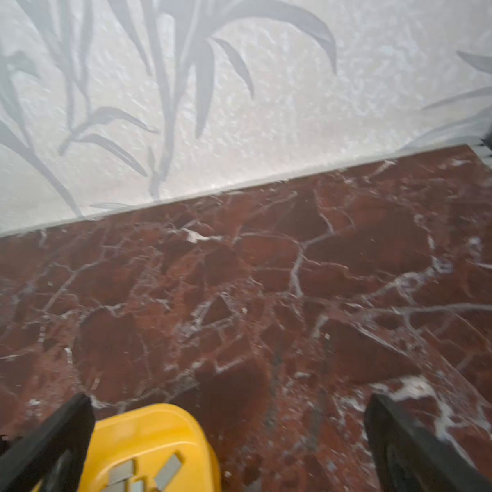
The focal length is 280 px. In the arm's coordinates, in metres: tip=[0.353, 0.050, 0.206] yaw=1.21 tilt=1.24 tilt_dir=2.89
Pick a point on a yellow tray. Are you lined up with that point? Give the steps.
Yellow tray: at (155, 431)
Where the gripper would land if lowered vertically: (293, 480)
Offset right in the picture ≈ -0.123 m
Offset up in the picture ≈ 0.037 m
Picture right, in the arm's axes = (cos(yaw), sin(yaw)) = (cos(1.21), sin(1.21)) = (0.353, 0.936)
Picture up, in the arm's axes = (-sin(yaw), cos(yaw)) = (-0.936, 0.353)
Move = offset right · picture right + offset up · picture up = -0.123 · (0.353, 0.936) + 0.037 · (-0.936, 0.353) = (-0.078, -0.102) m
Target = tip + move = (0.353, 0.050) + (-0.078, -0.102) = (0.275, -0.052) m
Distance to move = √((-0.078)² + (-0.102)²) = 0.128 m
Lined up (within 0.02 m)? 0.128 ≥ 0.02, so no
